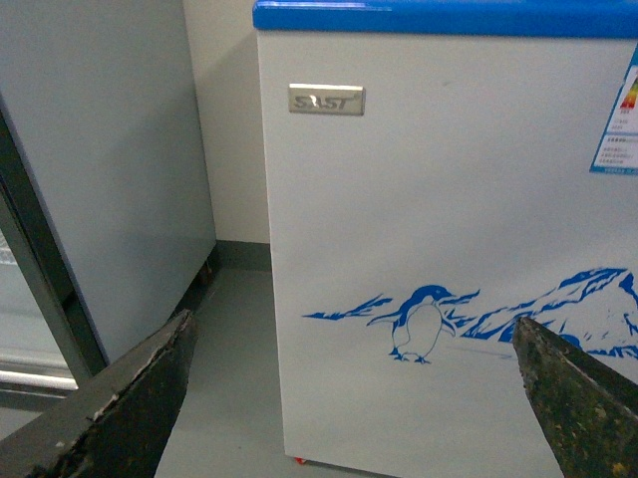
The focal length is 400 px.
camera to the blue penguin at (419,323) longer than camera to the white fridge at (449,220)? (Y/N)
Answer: Y
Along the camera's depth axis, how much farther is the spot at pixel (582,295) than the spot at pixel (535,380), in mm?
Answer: 333
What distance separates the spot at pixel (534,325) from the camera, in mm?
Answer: 95
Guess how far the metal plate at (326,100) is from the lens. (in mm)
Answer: 358
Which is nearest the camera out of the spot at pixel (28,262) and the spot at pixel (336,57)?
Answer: spot at pixel (336,57)
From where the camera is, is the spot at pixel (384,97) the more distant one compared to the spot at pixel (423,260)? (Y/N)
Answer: N
